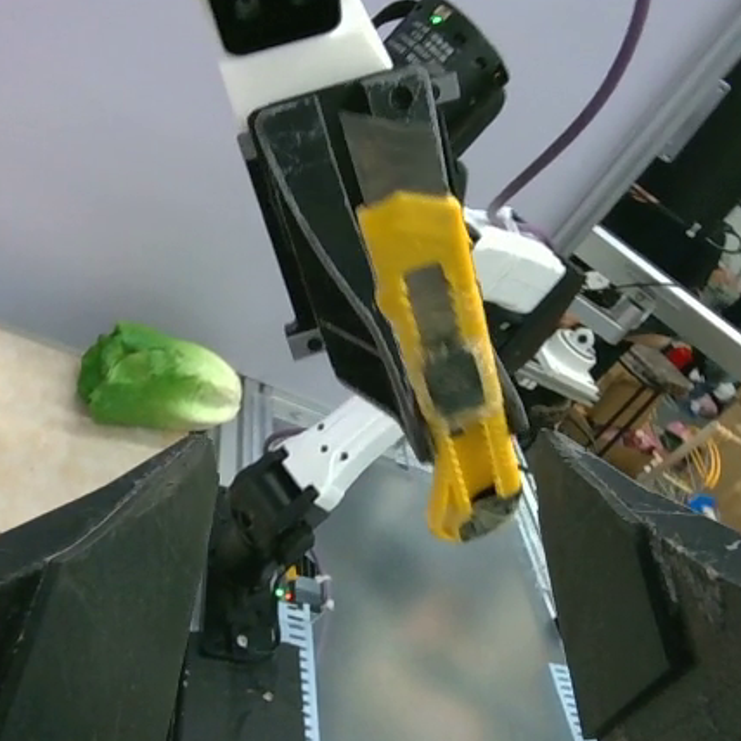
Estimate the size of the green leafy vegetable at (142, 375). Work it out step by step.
Actual size ≈ 17.6 cm
Edge pixels: (80, 369), (240, 385)
Size in the image = √((240 − 80)² + (385 − 369)²) = 161 px
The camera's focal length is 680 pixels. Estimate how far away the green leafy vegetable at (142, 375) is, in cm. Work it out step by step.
Depth = focal length × actual size / size in the image = 680 × 17.6 / 161 = 74.3 cm
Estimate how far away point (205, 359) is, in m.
0.765
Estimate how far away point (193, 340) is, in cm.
88.1
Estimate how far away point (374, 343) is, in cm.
22.3
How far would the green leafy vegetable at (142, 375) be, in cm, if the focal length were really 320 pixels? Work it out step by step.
Depth = focal length × actual size / size in the image = 320 × 17.6 / 161 = 35.0 cm
